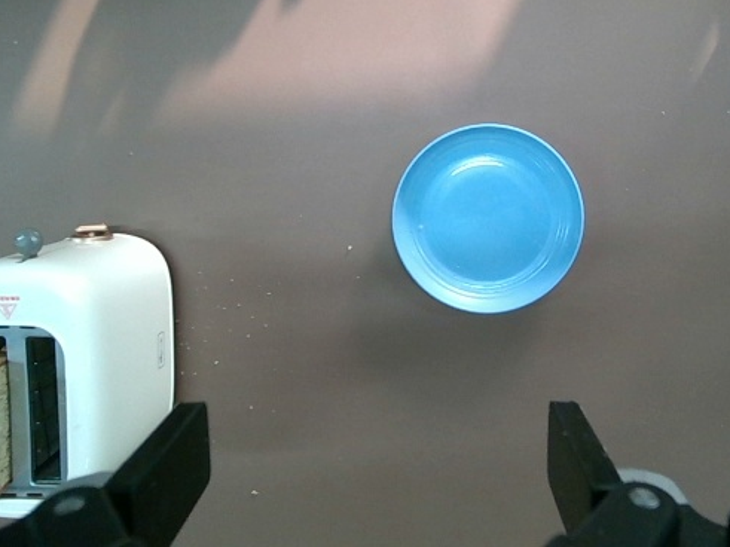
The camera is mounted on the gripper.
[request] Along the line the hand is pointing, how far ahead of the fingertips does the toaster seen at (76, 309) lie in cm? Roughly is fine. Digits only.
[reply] 31
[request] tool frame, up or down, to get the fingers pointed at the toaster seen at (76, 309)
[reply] down
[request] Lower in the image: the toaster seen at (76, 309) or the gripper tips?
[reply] the gripper tips
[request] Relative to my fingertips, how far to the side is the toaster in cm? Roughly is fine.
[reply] left 27
